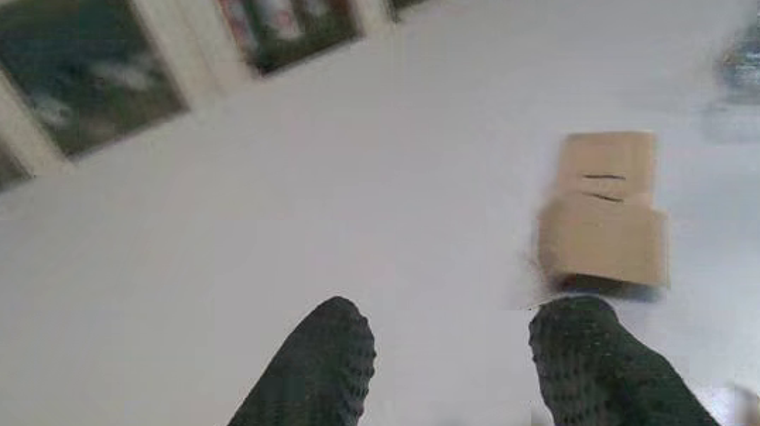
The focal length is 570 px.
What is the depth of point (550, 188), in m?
0.338
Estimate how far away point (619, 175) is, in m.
0.336
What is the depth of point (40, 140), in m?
0.923
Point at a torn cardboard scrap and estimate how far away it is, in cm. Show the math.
Location: (601, 224)
Endpoints: (544, 209), (653, 209)
Apparent size = 653 - 544 = 109 px
Actual size ~ 5.7 cm
Depth = focal length * actual size / apparent size = 570 * 5.7 / 109 = 29.8 cm
